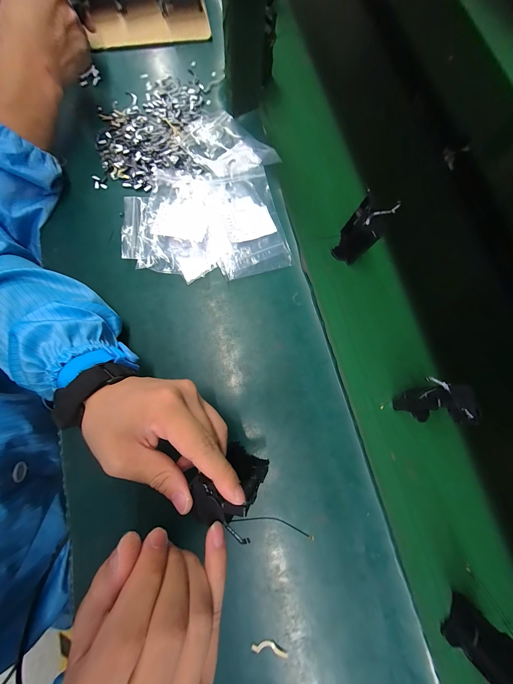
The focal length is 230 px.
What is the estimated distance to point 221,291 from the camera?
0.306 m

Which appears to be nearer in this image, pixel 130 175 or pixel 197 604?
pixel 197 604

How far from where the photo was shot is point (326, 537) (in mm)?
256

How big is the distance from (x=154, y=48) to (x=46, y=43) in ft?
0.684

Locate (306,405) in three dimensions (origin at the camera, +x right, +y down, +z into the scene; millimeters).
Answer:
(61, 78, 282)

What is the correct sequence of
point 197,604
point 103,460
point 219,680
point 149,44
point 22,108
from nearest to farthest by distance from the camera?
point 197,604
point 103,460
point 219,680
point 22,108
point 149,44

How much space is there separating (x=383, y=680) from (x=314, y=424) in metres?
0.250

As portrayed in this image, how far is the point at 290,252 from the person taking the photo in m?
0.320

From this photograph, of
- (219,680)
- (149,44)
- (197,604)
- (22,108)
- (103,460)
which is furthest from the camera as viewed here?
(149,44)

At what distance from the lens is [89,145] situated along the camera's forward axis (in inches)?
13.31

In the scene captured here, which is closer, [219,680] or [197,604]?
[197,604]

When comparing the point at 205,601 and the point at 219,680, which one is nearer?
the point at 205,601

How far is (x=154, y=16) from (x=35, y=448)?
0.684 meters

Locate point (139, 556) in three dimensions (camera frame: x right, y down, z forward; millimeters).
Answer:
(-69, 126, 135)

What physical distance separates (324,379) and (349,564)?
0.199 meters

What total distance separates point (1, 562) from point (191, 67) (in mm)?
678

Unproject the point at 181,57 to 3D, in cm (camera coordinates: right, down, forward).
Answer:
(-12.7, -47.9, 38.7)

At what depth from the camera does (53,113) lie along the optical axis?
30.4 centimetres

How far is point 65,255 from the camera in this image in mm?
311

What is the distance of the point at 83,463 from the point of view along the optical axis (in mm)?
267

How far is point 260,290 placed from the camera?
310 millimetres

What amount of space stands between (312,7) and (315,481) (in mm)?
1524

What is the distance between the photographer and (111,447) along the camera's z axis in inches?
6.47
